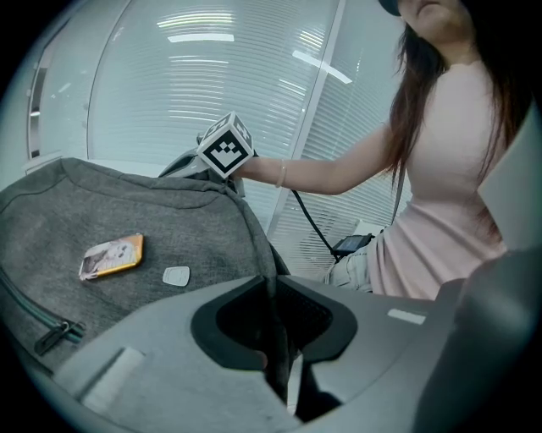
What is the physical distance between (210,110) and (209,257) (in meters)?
0.52

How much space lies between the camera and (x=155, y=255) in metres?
0.09

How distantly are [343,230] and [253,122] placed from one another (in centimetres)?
79.0

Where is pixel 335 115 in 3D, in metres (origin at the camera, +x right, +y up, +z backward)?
(0.280, 0.426, -0.429)

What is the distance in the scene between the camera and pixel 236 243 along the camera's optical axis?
0.432 ft

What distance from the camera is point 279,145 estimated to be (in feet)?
1.56

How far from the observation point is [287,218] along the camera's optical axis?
63.0 cm

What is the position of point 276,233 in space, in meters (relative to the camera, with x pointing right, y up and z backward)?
(0.032, -0.101, -0.663)

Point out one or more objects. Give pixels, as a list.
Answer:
- bag (126, 220)

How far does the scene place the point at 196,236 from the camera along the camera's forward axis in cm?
12.7

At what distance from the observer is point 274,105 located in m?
0.39

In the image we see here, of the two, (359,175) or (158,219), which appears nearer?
(158,219)

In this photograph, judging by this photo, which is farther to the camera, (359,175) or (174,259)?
(359,175)

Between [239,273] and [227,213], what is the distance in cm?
7.6

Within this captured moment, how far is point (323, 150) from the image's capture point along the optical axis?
1.649ft

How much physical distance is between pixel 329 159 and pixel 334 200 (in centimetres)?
22.6

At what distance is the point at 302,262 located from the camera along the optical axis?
2.657ft

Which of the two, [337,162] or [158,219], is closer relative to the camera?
[158,219]
